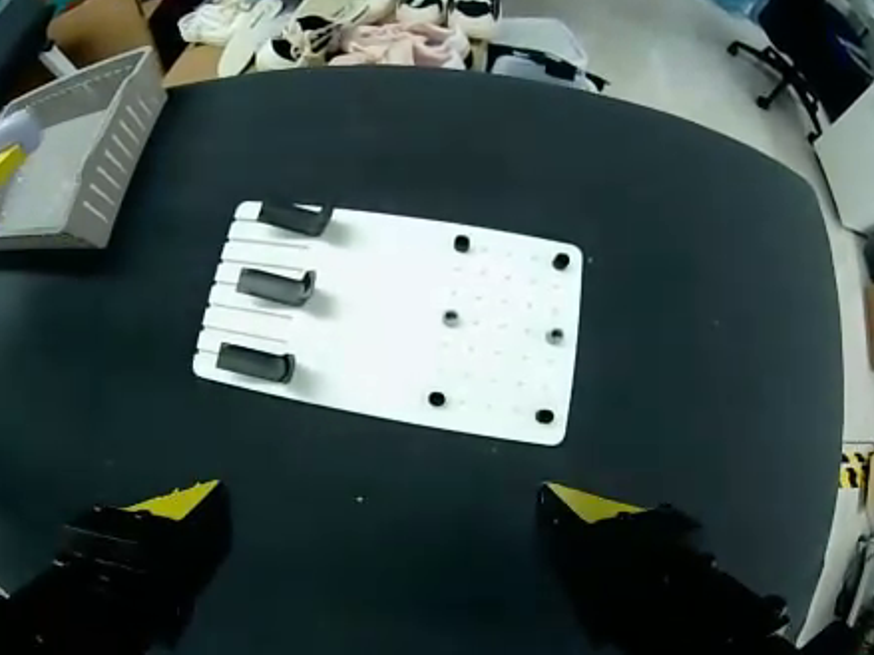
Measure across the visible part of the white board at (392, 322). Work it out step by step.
True size ~ 15.9 cm
Endpoints: (375, 417), (411, 219)
Size in pixels = sqrt((411 - 375)**2 + (417 - 219)**2) = 201 px
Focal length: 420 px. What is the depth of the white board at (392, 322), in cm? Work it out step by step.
Depth = focal length * true size / size in pixels = 420 * 15.9 / 201 = 33.2 cm
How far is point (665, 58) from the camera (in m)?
1.229
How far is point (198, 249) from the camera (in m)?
0.358
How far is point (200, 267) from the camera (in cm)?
35.4
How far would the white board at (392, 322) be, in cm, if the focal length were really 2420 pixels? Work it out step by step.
Depth = focal length * true size / size in pixels = 2420 * 15.9 / 201 = 191.4 cm
